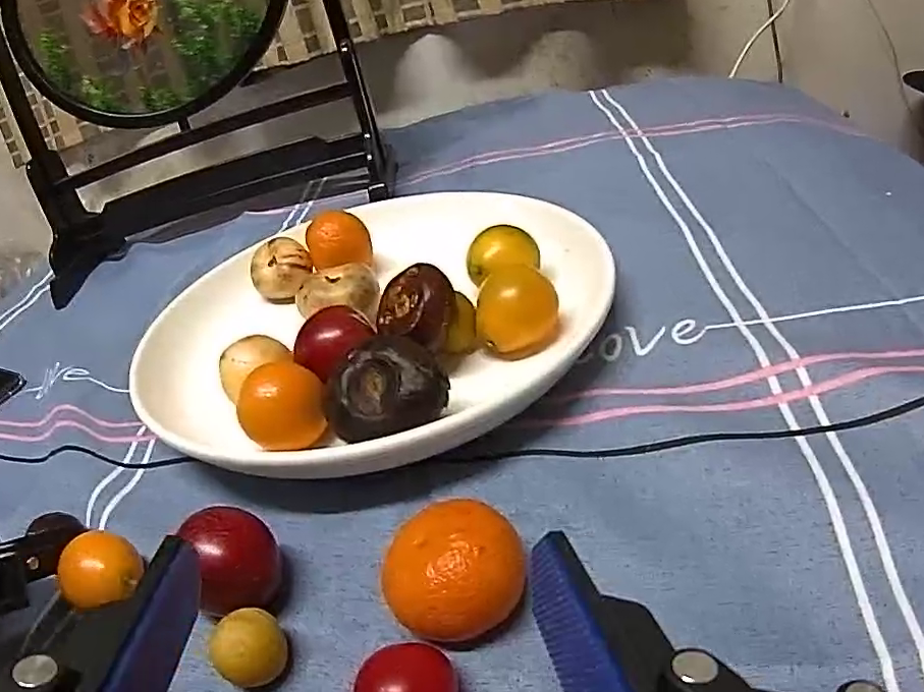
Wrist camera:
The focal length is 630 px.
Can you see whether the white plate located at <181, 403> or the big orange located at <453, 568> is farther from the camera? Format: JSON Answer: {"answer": "white plate"}
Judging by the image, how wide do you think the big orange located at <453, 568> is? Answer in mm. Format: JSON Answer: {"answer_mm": 43}
